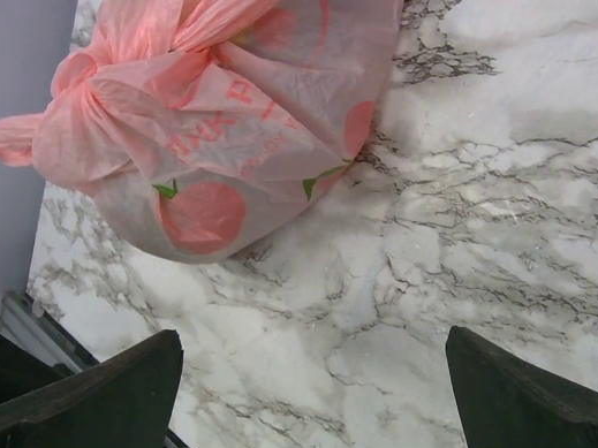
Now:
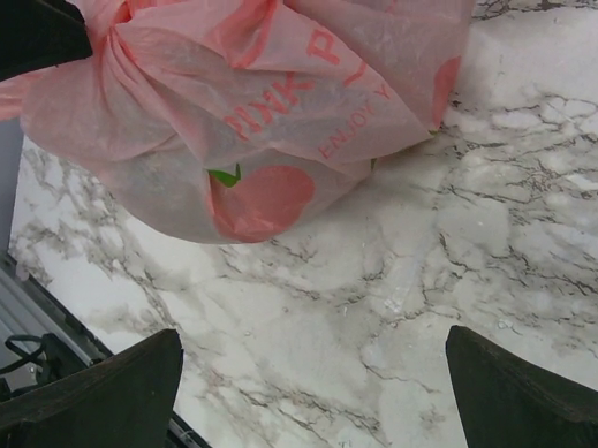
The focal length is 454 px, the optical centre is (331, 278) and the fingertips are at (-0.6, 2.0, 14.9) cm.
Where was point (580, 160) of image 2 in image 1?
[489, 191]
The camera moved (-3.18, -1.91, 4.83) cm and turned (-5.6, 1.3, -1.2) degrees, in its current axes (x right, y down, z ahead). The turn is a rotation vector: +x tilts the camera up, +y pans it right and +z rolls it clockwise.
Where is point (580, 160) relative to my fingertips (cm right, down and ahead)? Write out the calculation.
In image 1: (489, 191)
Lens distortion: small
With the camera's turn undone = (489, 191) rotated by (5.6, -1.3, 1.2) degrees = (483, 148)
Disparity in x = 483 − 580 = -97 px
Pixels from centre = 483 − 331 = 152 px
Depth = (focal length × move right − pixels from centre × move ahead) ÷ disparity = (454 × (-3.18) − 152 × 4.83) ÷ (-97) = (-1443.72 − 734.16) ÷ (-97) = -2177.88 ÷ (-97) = 22.5 cm
Right of the camera = (x − centre x) × depth ÷ focal length = (580 − 331) × 22.5 ÷ 454 = 12.3 cm
Down from the camera = (y − centre y) × depth ÷ focal length = (160 − 278) × 22.5 ÷ 454 = -5.8 cm
Offset = (right, down, depth) − fingertips = (12.3, -5.8, 22.5) − (-0.6, 2.0, 14.9) = (12.9, -7.8, 7.6) cm
Between the fingers? no
